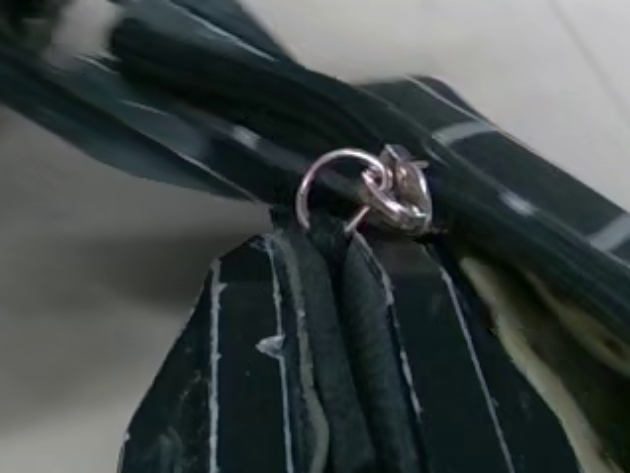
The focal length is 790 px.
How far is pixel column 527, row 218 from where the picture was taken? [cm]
Roughly 9.8 centimetres from the viewpoint.
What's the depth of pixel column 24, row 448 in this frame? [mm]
Depth: 143 millimetres.
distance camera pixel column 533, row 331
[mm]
Its depth is about 94 millimetres.
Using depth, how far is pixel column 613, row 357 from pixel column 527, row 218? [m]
I get 0.018 metres.
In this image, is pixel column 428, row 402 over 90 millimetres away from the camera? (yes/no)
No
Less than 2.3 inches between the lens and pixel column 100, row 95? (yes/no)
No
